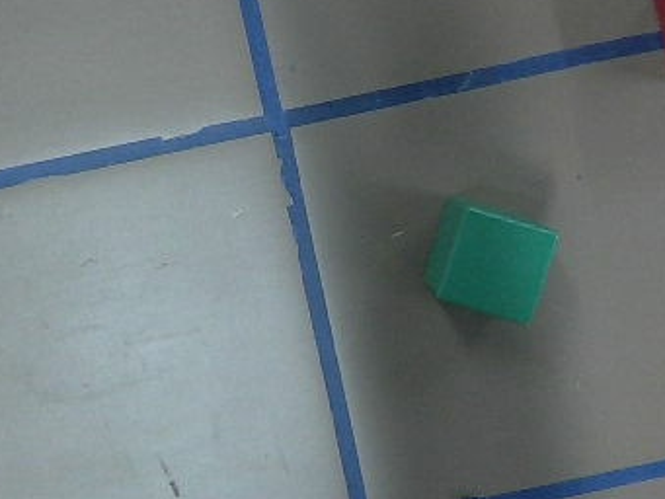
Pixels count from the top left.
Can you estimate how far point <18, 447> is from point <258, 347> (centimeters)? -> Around 15.0 centimeters.
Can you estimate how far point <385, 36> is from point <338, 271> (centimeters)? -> Around 13.0 centimeters.
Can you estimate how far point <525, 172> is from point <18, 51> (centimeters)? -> Around 28.0 centimeters.
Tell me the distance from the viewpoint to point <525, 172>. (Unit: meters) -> Around 0.496 meters.
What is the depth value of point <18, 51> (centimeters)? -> Around 47.0 centimeters.
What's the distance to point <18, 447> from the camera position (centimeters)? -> Around 51.0 centimeters.
